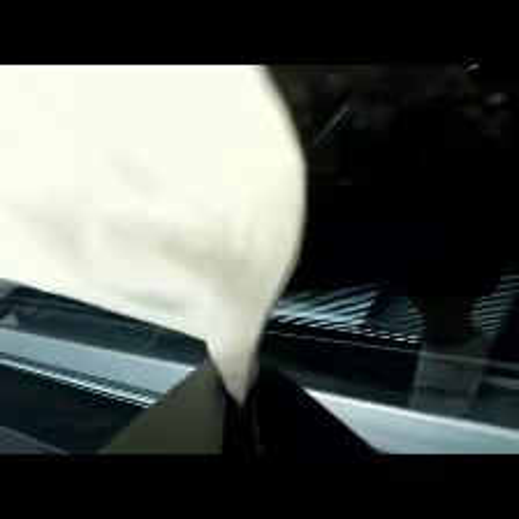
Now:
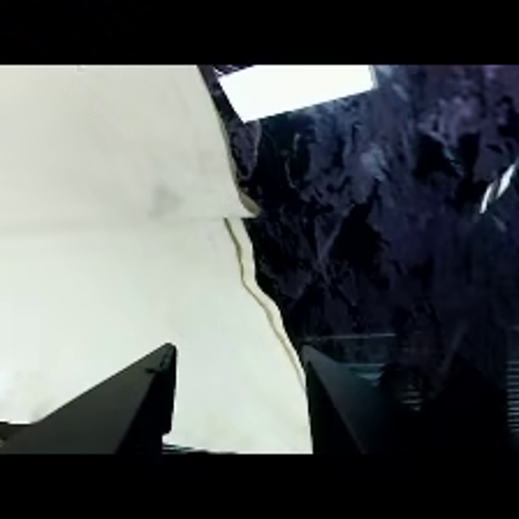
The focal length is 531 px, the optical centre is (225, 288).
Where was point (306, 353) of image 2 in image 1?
on the gripper
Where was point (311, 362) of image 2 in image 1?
on the gripper
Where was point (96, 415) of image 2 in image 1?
on the gripper
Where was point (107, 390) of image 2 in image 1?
on the gripper
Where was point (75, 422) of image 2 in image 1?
on the gripper
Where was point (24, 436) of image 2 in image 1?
on the gripper
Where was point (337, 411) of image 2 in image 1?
on the gripper
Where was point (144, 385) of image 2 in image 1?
on the gripper
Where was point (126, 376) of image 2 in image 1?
on the gripper
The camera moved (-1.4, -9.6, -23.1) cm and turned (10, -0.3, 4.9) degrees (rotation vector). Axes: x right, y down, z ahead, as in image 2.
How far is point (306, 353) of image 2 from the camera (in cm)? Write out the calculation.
In image 1: it moves with the camera, so can't triangulate
Depth by eye ≈ 18.9 cm
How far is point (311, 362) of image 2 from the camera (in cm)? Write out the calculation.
In image 1: it moves with the camera, so can't triangulate
Depth by eye ≈ 17.9 cm
